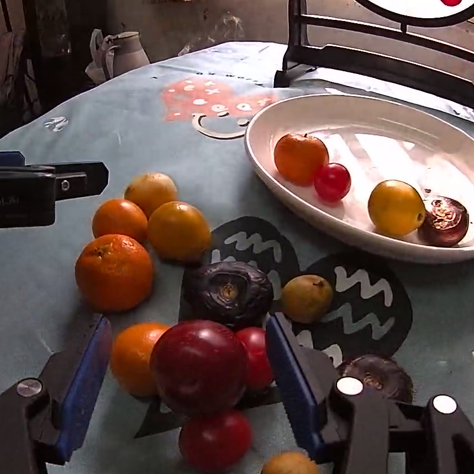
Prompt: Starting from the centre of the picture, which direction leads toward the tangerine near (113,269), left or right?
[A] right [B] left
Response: B

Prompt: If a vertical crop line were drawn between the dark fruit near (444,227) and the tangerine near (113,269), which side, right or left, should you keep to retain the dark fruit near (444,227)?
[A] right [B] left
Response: A

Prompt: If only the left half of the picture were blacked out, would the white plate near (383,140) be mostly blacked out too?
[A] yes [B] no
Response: B

